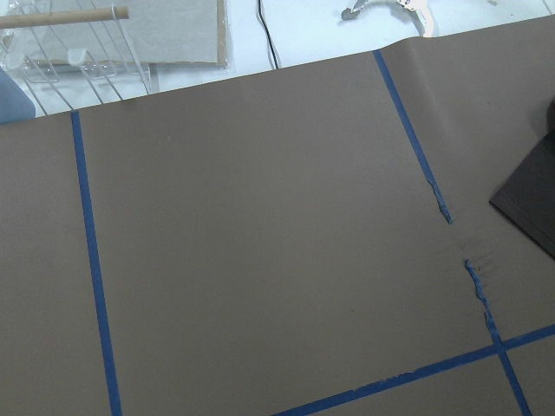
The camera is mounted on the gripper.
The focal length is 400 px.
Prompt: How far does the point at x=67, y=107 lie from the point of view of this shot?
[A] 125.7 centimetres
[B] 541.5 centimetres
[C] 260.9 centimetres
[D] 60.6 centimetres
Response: D

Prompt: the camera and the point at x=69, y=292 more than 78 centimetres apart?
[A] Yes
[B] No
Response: B

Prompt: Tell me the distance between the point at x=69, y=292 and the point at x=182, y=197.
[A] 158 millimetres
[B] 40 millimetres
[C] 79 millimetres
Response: A

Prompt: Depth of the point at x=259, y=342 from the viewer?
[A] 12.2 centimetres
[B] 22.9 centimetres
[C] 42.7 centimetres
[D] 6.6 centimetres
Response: C

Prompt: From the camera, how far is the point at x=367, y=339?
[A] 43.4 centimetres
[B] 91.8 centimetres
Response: A

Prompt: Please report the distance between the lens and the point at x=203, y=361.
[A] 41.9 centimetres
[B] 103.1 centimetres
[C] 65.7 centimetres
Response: A

